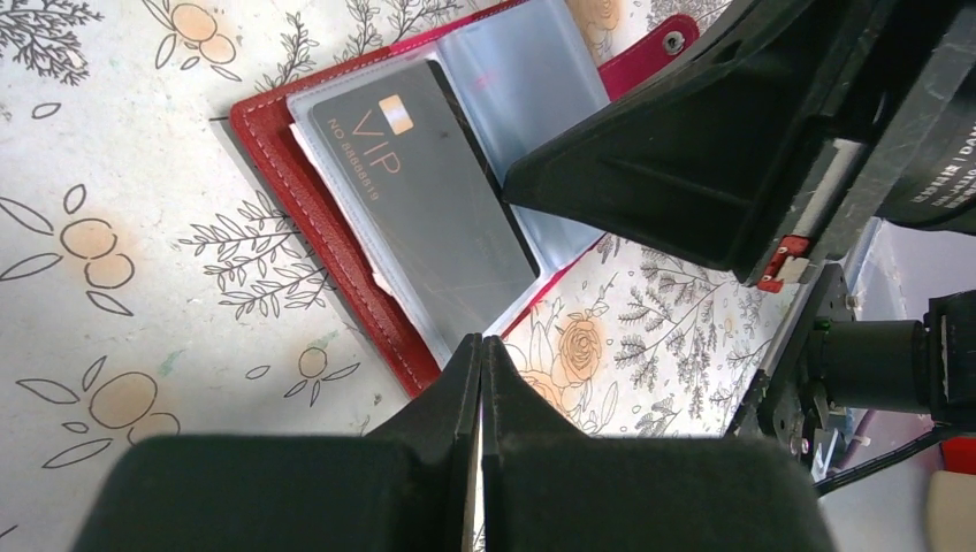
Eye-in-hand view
1. Is the card holder at (262, 117) farther from the left or right edge of the photo?
right
2. If one arm comes in from the left edge of the photo and another from the right, which arm is nearer to the card holder at (262, 117), left or right?
left
